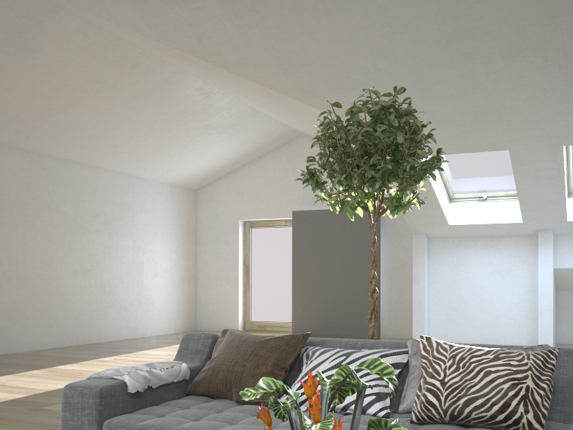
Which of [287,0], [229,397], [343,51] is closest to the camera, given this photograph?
[229,397]

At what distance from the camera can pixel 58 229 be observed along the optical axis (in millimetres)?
9310

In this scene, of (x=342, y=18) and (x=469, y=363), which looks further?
(x=342, y=18)

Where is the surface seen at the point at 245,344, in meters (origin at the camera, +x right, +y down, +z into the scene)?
(-0.20, 0.62, 2.92)

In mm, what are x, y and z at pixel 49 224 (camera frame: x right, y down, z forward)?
(-3384, 160, 9160)

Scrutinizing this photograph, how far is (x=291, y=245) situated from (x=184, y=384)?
8640 millimetres

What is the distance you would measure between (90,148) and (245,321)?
437 cm

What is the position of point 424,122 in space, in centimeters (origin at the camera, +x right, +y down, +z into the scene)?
(153, -102, 677)

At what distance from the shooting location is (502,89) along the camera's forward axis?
6.05 meters

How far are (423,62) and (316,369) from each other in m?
4.10

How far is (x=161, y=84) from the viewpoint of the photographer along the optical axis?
8.42 metres

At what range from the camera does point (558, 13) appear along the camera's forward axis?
16.7ft

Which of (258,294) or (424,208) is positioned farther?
(258,294)

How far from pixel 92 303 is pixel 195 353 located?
706 cm

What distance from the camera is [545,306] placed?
327 inches

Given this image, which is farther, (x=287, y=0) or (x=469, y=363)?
(x=287, y=0)

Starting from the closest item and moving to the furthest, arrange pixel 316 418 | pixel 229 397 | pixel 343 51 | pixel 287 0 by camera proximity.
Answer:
1. pixel 316 418
2. pixel 229 397
3. pixel 287 0
4. pixel 343 51

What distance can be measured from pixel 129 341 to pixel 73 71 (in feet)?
14.5

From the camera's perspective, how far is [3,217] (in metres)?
8.51

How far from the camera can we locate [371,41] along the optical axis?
5.84 metres

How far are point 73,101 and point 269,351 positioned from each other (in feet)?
20.5

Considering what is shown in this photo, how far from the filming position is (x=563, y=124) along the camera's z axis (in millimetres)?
6335

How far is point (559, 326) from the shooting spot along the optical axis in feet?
29.8
